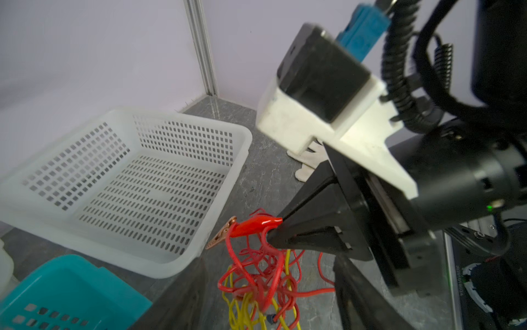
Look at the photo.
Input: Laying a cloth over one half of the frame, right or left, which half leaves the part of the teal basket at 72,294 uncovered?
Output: right
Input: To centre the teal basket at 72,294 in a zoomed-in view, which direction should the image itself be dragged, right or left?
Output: right
